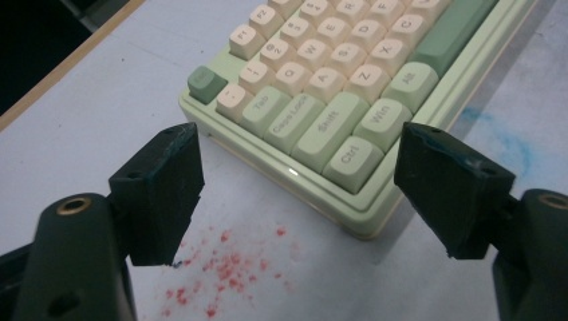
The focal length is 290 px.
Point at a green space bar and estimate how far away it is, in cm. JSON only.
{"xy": [438, 50], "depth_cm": 13.4}
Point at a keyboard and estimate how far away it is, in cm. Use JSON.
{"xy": [332, 70], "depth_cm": 14.8}
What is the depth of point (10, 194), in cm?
24.6
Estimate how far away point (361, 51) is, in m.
0.150
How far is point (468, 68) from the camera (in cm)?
13.4
